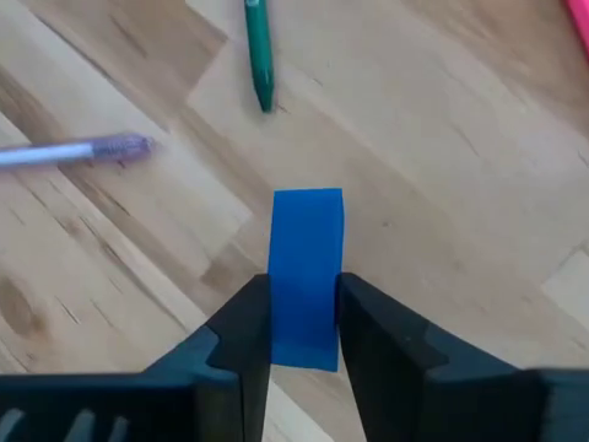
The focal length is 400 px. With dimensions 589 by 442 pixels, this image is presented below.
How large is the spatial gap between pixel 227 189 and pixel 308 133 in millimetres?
37

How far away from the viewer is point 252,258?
0.15m

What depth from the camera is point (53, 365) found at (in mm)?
171

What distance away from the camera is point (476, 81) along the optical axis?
132 millimetres

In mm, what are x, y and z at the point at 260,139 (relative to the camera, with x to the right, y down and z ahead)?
(-13, -30, 148)

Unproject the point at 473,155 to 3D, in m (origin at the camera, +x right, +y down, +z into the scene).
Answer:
(0.058, -0.021, 0.133)

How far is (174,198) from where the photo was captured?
0.16 m

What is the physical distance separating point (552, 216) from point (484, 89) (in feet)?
0.15

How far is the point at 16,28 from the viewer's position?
0.551ft

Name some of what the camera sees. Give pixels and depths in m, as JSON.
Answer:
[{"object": "pale purple pen", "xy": [26, 156], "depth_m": 0.166}, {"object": "small flat blue eraser", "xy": [308, 246], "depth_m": 0.107}]

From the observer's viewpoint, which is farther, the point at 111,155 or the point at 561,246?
the point at 111,155

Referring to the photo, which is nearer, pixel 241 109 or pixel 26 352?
pixel 241 109

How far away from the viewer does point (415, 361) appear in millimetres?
63

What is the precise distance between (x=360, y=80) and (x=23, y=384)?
0.13 meters

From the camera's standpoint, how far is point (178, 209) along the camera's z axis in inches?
6.13

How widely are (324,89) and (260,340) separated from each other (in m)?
0.10

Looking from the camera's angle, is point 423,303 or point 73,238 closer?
point 423,303

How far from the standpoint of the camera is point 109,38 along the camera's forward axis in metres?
0.16
